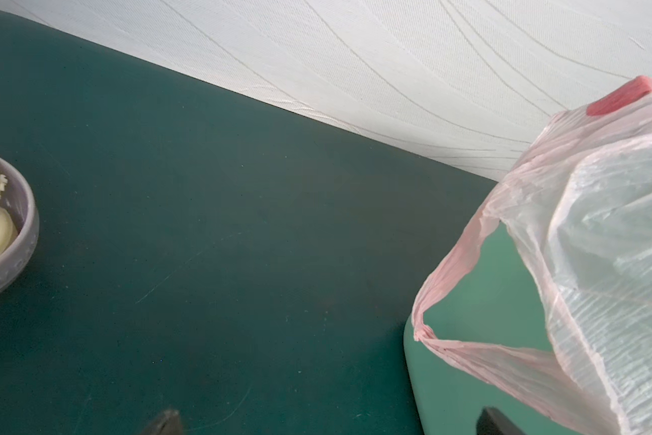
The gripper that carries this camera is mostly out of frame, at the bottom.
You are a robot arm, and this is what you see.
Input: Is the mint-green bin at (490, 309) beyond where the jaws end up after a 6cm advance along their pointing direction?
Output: Yes.
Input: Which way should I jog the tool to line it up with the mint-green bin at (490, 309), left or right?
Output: Right!
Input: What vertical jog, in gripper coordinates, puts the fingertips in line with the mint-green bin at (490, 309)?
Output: 5.1cm down.
